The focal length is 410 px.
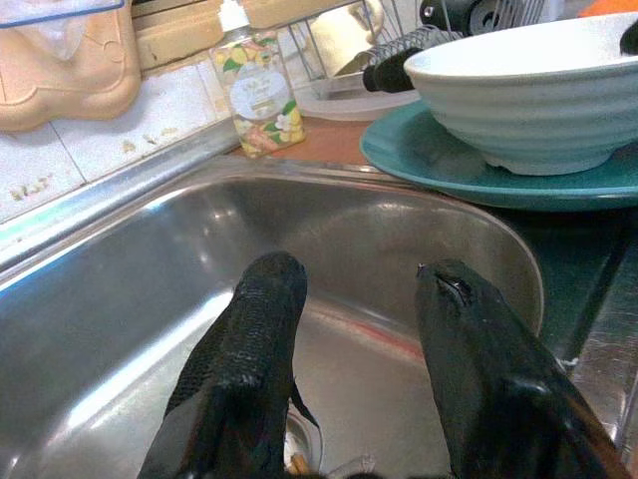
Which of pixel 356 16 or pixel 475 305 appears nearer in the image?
pixel 475 305

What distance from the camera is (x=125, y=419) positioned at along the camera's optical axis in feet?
1.248

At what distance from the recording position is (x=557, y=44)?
28.2 cm

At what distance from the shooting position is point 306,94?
0.567m

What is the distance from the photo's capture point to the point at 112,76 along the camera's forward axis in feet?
1.423

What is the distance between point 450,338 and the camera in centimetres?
7.8

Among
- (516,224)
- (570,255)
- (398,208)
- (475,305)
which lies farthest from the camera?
(398,208)

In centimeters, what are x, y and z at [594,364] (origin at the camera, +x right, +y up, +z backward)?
(9.4, -4.3, -14.0)

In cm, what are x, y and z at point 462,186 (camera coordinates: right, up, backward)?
(6.1, 2.4, -17.6)

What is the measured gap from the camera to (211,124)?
0.544 meters

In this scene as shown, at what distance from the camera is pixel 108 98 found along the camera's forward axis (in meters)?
0.435

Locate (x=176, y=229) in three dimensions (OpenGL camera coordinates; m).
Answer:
(-0.154, 0.013, -0.428)

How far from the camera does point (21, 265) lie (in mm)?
366

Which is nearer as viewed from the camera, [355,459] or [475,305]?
[475,305]

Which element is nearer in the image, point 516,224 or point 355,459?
point 516,224

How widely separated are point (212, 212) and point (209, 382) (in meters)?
0.391

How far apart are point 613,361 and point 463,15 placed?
0.521m

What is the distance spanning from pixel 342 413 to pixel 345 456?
0.037 meters

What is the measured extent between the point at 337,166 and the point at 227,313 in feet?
0.992

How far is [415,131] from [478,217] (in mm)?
93

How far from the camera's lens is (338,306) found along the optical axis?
41.6cm

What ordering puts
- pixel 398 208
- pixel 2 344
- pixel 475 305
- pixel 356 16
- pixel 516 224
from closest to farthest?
pixel 475 305, pixel 516 224, pixel 398 208, pixel 2 344, pixel 356 16

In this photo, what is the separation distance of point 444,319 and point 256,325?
38 mm
